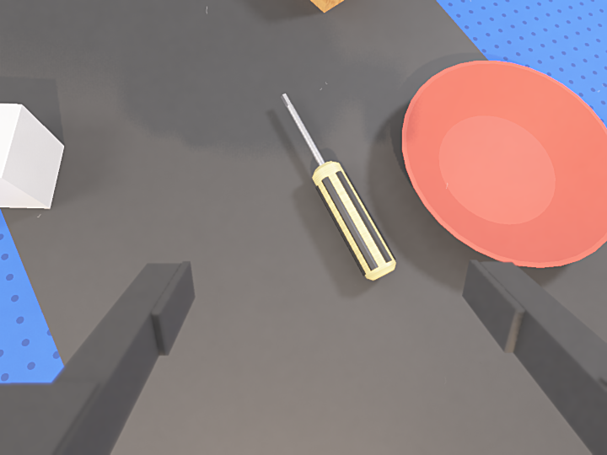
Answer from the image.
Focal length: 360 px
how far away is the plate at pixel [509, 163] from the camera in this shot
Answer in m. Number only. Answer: 0.263
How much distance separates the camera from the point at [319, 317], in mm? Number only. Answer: 220
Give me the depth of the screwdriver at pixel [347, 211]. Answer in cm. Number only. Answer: 22.1
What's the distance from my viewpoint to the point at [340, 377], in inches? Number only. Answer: 8.3
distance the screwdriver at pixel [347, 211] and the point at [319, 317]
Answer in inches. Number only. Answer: 2.6
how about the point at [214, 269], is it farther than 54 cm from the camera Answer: no
